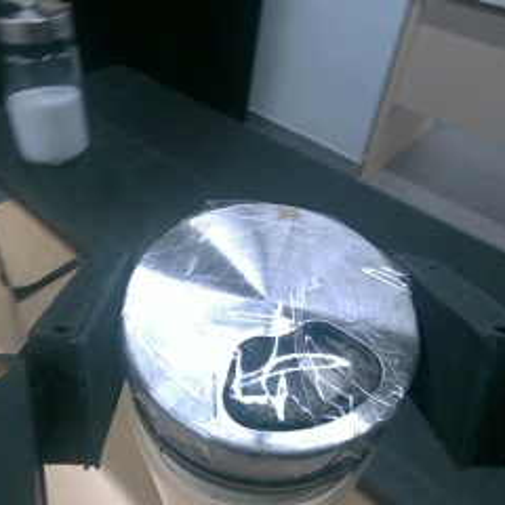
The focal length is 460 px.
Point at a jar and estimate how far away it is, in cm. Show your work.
Position in the image: (41, 66)
Edges: (4, 87), (80, 73)
Apparent span = sqrt((80 - 4)**2 + (87 - 73)**2) = 77 px
Physical span ~ 6.7 cm
Distance from the camera = focal length * physical span / apparent span = 460 * 6.7 / 77 = 40.0 cm
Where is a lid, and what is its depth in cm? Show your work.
Position in the image: (270, 320)
Edges: (127, 344), (417, 344)
Apparent span = 417 - 127 = 290 px
Physical span ~ 5.3 cm
Distance from the camera = focal length * physical span / apparent span = 460 * 5.3 / 290 = 8.4 cm
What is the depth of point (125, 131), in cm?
46.7
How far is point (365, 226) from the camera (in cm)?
37.8
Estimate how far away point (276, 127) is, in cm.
205.7
